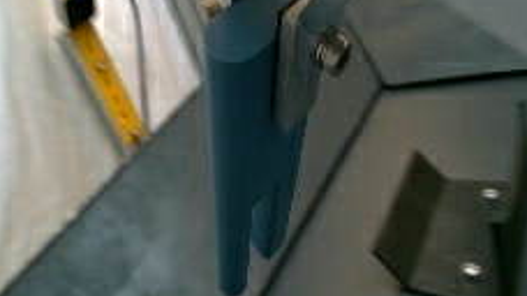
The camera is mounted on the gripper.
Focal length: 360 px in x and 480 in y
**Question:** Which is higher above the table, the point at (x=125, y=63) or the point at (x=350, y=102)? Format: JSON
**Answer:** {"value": "point at (x=125, y=63)"}

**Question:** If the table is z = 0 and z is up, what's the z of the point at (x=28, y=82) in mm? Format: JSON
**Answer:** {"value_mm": 263}

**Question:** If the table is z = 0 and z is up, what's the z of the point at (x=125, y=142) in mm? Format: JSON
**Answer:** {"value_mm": 150}

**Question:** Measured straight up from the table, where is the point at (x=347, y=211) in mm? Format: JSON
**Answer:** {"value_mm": 0}

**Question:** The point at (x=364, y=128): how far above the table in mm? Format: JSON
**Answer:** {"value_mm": 0}

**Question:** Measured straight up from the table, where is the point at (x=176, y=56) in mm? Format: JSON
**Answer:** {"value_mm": 176}

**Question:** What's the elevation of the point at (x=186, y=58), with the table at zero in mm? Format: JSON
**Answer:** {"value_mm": 166}

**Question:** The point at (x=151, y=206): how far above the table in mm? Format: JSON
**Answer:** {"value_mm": 111}

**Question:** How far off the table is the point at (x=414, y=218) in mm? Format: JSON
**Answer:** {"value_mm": 19}

